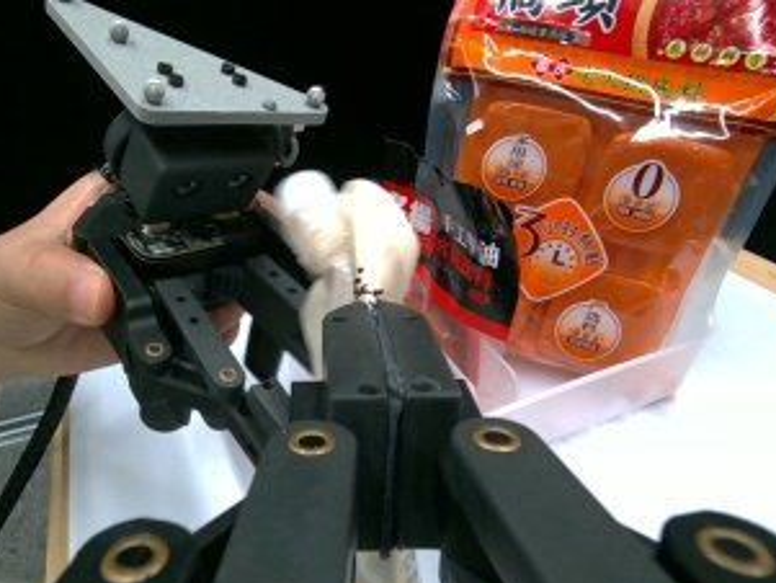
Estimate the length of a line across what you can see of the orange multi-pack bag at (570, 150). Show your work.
Actual size ~ 18.6 cm
Opposite edges: (436, 80), (742, 241)
Size in pixels = sqrt((742 - 436)**2 + (241 - 80)**2) = 346 px
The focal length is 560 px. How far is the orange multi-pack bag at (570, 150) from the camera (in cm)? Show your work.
Depth = focal length * actual size / size in pixels = 560 * 18.6 / 346 = 30.1 cm
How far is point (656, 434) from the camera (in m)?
0.31
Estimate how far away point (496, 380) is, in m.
0.28
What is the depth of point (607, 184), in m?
0.30
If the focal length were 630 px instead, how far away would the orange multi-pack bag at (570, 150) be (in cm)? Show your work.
Depth = focal length * actual size / size in pixels = 630 * 18.6 / 346 = 33.9 cm
